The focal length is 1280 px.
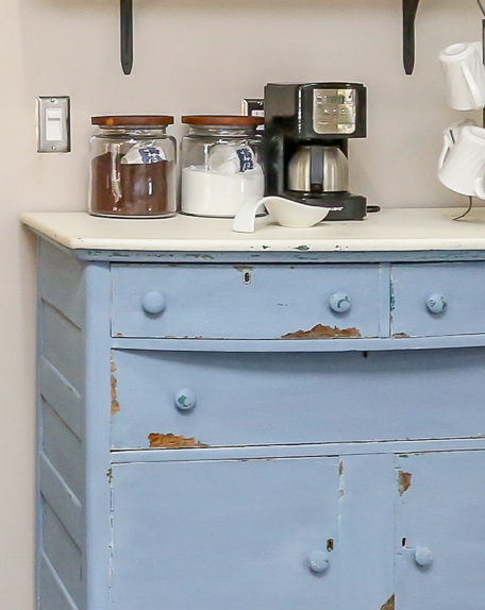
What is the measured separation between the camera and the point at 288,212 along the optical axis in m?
2.22

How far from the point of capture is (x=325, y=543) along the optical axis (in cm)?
218

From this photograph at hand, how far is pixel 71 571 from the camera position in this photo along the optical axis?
2.28 m

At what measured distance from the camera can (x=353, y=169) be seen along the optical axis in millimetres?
2736

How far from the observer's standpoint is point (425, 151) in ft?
9.06

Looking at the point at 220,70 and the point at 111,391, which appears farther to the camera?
the point at 220,70

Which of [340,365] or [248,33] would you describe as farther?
[248,33]

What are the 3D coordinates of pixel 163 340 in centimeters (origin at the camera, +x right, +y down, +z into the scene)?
(-13, 6, 208)

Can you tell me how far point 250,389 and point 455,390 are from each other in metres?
0.36

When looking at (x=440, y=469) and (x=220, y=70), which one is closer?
(x=440, y=469)

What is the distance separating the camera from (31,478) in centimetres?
268

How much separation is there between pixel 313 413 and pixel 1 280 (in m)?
0.80

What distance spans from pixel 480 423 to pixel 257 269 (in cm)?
48

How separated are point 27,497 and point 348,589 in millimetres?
785

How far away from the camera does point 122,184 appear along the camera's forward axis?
238cm

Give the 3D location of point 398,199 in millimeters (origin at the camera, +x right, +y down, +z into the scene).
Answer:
(336, -229, 2762)

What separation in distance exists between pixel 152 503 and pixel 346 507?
326mm

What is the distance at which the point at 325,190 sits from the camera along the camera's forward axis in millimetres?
2416

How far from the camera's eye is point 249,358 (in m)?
2.13

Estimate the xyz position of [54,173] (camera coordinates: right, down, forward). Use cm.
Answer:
(-39, -27, 261)

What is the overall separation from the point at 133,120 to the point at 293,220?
1.21ft
